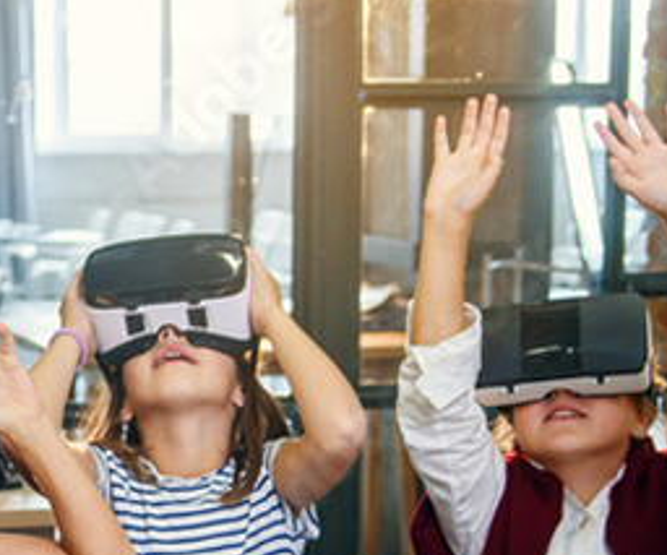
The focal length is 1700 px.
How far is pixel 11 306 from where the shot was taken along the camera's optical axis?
8.32m

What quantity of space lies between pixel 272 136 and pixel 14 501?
1.40 m

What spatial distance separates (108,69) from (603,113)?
19.7 ft

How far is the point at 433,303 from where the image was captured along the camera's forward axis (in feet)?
6.86

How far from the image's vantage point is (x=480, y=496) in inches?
85.2

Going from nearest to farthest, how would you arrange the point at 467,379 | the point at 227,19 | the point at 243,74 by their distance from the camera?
the point at 467,379 < the point at 243,74 < the point at 227,19

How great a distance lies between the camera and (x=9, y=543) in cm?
198

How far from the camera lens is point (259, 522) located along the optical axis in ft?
7.44

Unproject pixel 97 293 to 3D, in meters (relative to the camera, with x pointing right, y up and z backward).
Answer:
(-0.32, -0.02, -2.29)

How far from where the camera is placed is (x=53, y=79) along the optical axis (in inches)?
385

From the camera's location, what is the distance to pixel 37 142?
436 inches

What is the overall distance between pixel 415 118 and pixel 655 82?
0.53 metres

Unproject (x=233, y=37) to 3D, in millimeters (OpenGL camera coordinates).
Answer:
(-331, 788, -5695)

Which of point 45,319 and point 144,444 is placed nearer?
point 144,444

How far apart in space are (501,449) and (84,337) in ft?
1.98

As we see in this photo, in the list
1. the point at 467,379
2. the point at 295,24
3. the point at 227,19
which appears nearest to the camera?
the point at 467,379

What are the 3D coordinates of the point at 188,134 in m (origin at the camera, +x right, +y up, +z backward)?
(-0.91, 0.90, -10.86)

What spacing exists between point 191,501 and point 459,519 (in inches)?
14.5

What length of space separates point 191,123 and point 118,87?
904 millimetres

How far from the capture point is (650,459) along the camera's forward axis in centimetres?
216

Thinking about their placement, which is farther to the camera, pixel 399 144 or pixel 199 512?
pixel 399 144

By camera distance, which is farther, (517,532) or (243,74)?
(243,74)

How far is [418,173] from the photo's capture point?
368 cm
